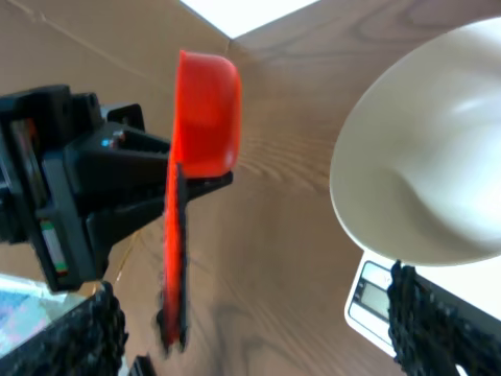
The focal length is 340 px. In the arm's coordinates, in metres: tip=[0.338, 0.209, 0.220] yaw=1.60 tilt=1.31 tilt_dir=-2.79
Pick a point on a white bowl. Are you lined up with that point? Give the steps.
White bowl: pixel (456, 171)
Where the gripper would land, going straight down: (242, 310)
Offset right in the image ≈ 0.036 m
Offset up in the image ≈ 0.145 m
Image right, in the arm's axes = (cos(yaw), sin(yaw)) = (cos(1.60), sin(1.60)) = (-0.029, 1.000)
Image up, in the arm's axes = (-sin(yaw), cos(yaw)) = (-1.000, -0.029)
Move = offset right · image right + offset up · image up = 0.036 · (-0.029, 1.000) + 0.145 · (-1.000, -0.029) = (-0.146, 0.032) m
Goal = tip + move = (0.338, 0.209) + (-0.146, 0.032) = (0.192, 0.241) m
Length of the move = √((-0.146)² + 0.032²) = 0.149 m
Lined up (within 0.02 m)? 0.149 ≥ 0.02, so no
